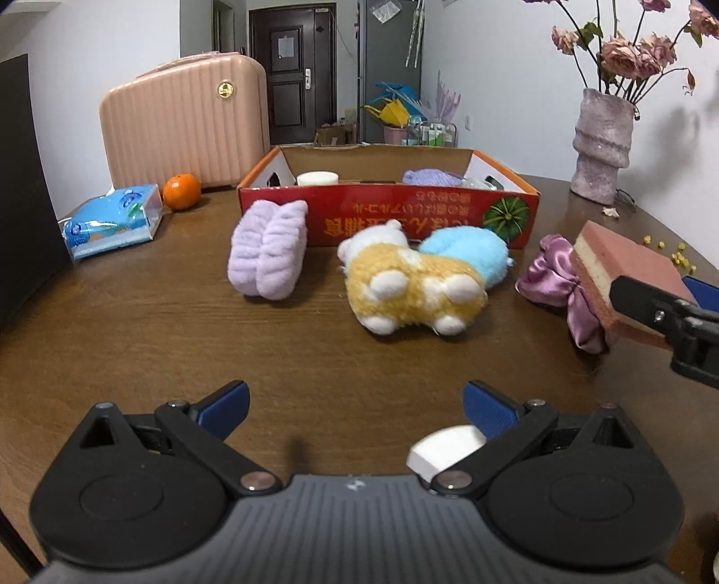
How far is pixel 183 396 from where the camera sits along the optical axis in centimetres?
19.8

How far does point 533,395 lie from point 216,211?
461 millimetres

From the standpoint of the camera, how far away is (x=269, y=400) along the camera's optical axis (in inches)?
7.92

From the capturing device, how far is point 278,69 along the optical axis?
371.8 cm

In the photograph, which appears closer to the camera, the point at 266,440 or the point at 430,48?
the point at 266,440

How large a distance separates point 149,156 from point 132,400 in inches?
18.41

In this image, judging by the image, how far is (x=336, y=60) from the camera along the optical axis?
370.2cm

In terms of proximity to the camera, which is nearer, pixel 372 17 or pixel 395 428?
pixel 395 428

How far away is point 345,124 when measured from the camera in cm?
394.6

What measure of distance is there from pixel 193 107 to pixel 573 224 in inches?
24.99

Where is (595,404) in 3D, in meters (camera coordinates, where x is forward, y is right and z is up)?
(0.189, 0.170, -0.074)

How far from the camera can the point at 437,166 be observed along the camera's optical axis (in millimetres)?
518

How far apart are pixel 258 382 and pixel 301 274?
131 mm

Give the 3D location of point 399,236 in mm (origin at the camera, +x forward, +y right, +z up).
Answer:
(281, 35, 54)

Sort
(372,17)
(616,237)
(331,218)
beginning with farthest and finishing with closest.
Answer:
(372,17), (331,218), (616,237)

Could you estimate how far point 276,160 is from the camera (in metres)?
0.451

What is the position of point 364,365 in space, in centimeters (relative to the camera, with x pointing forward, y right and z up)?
(22.7, 0.4, -4.4)

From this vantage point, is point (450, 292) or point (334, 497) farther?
point (450, 292)

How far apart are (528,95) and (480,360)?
1.345 metres

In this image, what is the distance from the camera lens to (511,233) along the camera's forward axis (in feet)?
1.149

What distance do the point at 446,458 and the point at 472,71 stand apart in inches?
80.04

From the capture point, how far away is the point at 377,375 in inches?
8.62

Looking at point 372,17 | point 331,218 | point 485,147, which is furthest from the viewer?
point 372,17
